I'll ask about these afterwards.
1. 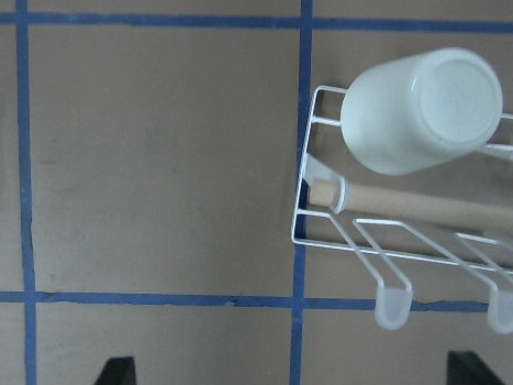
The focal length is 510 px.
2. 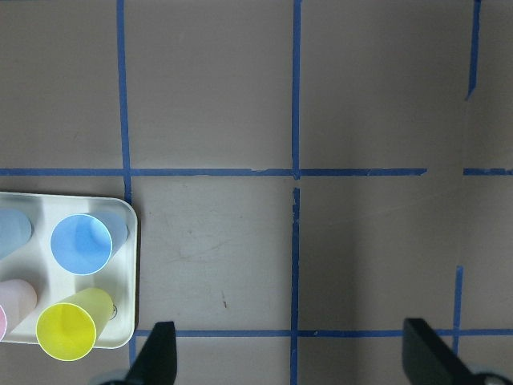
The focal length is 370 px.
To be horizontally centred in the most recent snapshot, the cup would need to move right.
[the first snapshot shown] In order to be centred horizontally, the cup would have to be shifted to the left.
